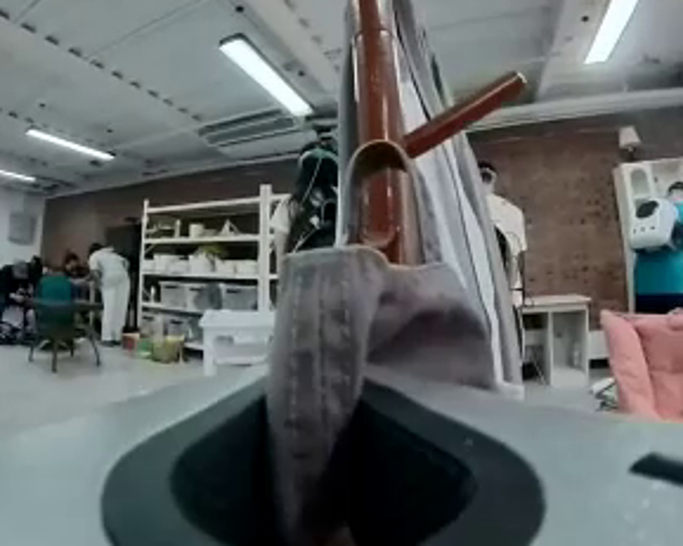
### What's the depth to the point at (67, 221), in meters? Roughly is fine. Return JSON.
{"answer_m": 5.2}

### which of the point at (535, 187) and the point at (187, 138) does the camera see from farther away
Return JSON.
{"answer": "point at (187, 138)"}

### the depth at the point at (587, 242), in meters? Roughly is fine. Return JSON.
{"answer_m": 3.2}

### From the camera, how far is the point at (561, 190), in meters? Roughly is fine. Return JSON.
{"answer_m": 3.2}

